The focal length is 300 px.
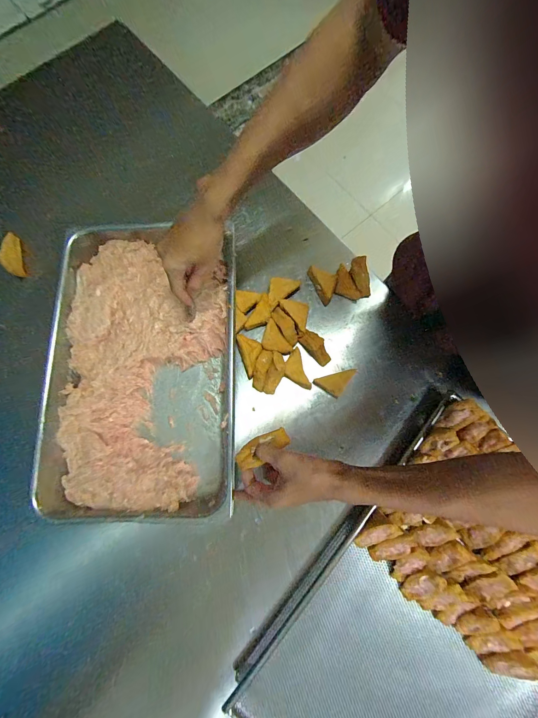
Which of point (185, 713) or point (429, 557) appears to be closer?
point (429, 557)

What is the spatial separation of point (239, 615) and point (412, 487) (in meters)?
1.20

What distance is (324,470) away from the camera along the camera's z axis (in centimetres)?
37.4

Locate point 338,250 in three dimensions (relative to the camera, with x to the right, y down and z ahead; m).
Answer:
(0.152, -0.235, 0.652)

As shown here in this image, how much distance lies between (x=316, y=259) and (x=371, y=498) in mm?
484

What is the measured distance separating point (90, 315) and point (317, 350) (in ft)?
1.40

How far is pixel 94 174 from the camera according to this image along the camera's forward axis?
26.63 inches

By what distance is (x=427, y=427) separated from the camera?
53.5 centimetres

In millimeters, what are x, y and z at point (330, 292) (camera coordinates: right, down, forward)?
(124, -134, 604)

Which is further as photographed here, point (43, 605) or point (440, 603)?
point (43, 605)

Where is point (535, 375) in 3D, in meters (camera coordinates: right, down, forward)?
(0.394, 0.024, 0.439)

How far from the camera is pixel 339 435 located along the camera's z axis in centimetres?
56.7

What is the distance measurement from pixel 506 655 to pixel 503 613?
57 mm

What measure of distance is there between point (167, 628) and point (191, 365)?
111.4cm

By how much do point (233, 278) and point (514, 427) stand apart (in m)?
0.50

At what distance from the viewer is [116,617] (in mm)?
1036

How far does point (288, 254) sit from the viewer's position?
0.65 m

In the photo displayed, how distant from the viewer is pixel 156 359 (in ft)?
1.86

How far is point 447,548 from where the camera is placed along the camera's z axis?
0.48 metres

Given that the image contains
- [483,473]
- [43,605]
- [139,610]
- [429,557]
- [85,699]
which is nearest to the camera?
[483,473]

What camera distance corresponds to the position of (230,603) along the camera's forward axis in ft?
3.90

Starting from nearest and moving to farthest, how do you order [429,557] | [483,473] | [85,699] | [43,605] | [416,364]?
[483,473], [429,557], [416,364], [85,699], [43,605]

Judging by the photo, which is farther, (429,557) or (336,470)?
(429,557)
